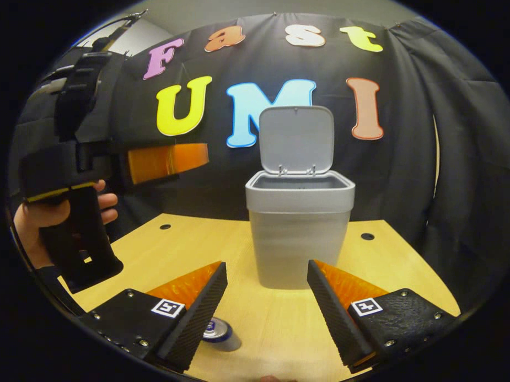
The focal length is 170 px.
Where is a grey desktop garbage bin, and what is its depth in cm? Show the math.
Pixel: (298, 192)
Edge pixels: (246, 197), (353, 197)
Apparent size = 353 - 246 = 107 px
True size ≈ 17.3 cm
Distance from the camera = focal length · true size / apparent size = 170 · 17.3 / 107 = 27.5 cm
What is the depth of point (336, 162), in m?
0.64
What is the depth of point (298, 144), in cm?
42.1
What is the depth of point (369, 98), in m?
0.53
